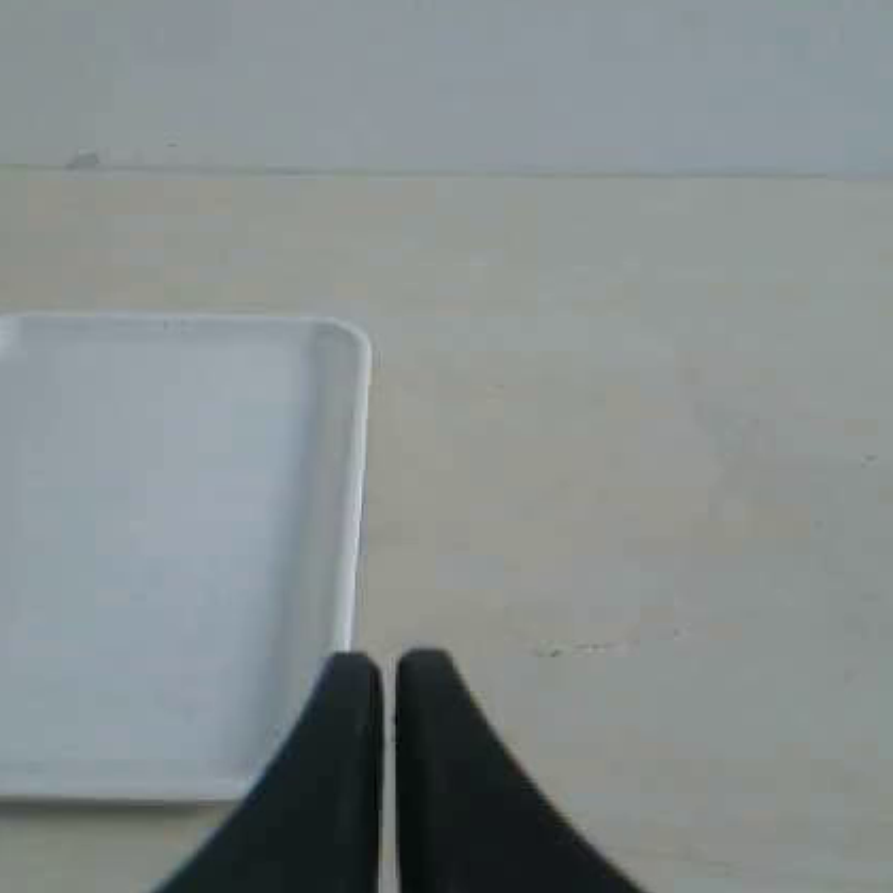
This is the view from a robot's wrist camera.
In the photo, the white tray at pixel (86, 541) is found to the left of the gripper.
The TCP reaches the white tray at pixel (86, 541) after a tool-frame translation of 4.3 inches left, 3.8 inches down and 9.6 inches forward.
